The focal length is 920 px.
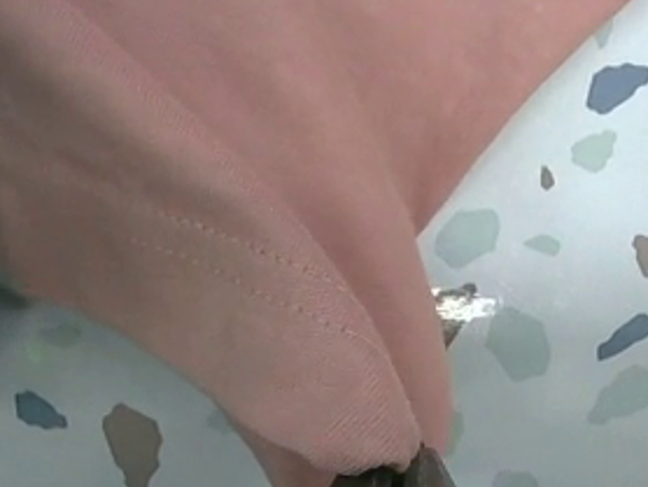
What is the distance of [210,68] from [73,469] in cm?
9.4

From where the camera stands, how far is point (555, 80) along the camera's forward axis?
0.667 ft

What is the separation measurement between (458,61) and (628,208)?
53 millimetres

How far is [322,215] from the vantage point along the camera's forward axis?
0.169 metres

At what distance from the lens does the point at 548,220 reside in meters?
0.207

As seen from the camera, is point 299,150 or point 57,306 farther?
point 57,306

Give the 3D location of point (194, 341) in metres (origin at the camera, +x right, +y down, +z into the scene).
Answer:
(-0.022, 0.017, 0.158)

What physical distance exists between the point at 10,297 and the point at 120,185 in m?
0.050

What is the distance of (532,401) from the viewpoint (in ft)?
0.699

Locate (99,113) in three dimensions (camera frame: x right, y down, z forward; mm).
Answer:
(-38, -22, 166)

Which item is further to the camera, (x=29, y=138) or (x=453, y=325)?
(x=453, y=325)

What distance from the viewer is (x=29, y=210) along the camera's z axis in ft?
0.585

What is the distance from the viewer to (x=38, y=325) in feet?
0.655

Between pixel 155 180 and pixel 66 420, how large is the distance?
0.071 meters

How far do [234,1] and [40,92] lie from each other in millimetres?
38

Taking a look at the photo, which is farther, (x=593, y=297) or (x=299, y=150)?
(x=593, y=297)

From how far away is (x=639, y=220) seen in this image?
8.25 inches

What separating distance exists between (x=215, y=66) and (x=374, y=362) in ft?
0.220

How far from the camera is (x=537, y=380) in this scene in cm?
21.3

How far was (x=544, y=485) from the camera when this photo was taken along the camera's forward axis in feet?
0.710

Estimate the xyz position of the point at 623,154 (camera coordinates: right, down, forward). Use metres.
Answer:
(0.068, -0.020, 0.207)
